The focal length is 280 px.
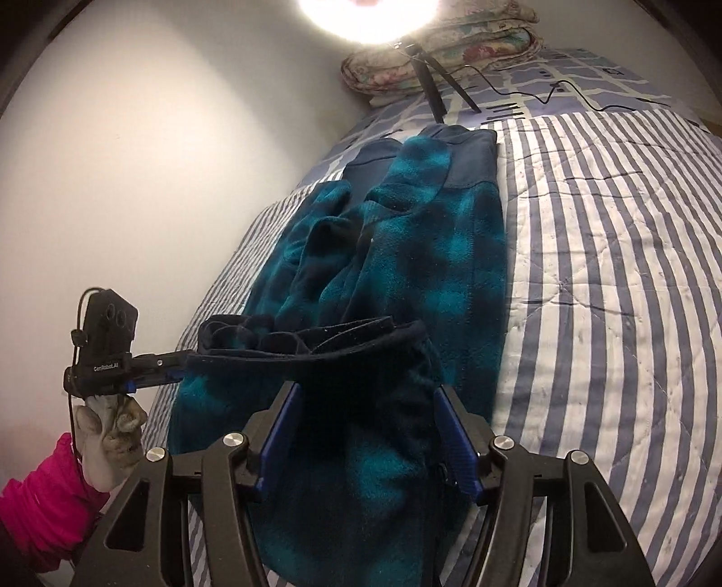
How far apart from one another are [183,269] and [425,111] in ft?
2.196

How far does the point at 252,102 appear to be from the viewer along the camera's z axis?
569 mm

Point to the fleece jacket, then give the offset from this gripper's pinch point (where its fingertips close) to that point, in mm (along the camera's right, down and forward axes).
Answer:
(406, 253), offset (32, -78, 64)

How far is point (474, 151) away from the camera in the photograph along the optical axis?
0.846 ft

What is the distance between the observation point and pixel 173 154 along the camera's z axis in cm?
44.8

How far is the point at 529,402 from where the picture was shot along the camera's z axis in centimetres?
11.9

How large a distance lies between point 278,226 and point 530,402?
491mm

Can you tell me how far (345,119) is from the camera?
830mm

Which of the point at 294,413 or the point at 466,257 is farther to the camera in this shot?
the point at 466,257

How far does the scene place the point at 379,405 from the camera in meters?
0.124

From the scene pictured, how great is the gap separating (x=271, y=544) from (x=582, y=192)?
34.1cm

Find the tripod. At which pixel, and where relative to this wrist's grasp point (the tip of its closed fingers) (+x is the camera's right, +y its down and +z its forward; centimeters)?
(433, 90), offset (14.1, -46.2, 26.7)

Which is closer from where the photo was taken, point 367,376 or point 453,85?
point 367,376

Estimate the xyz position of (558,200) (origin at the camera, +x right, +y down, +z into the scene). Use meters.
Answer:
(0.165, -0.093, 0.173)

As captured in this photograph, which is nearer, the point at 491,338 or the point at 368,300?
the point at 491,338

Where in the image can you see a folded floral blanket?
(442, 50)

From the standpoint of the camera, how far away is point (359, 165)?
1.303ft

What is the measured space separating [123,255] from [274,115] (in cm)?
55.5

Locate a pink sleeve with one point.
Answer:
(41,506)

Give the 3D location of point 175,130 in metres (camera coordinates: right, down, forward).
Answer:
(-0.428, -0.422, 0.436)

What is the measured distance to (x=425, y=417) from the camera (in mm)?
121
